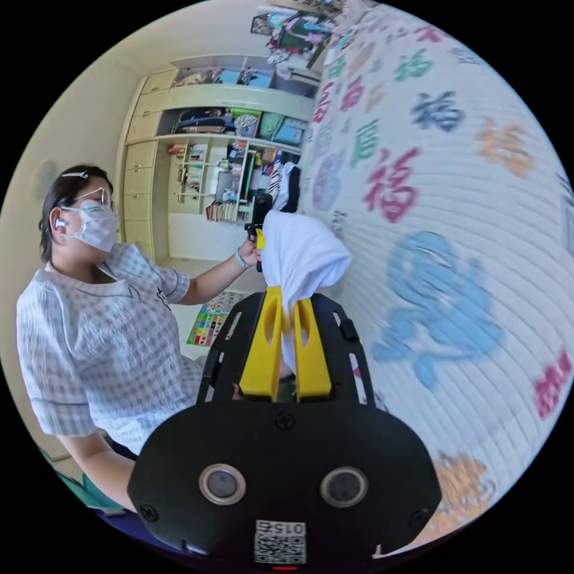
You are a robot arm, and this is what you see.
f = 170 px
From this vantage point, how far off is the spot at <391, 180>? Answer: 17.0 centimeters
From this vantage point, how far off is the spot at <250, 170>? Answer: 183.0 centimeters
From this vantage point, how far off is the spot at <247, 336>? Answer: 8.0 centimeters
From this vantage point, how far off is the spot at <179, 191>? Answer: 204.6 centimeters
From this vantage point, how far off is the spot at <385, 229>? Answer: 18.7 centimeters
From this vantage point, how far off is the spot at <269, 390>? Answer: 5.9 centimeters
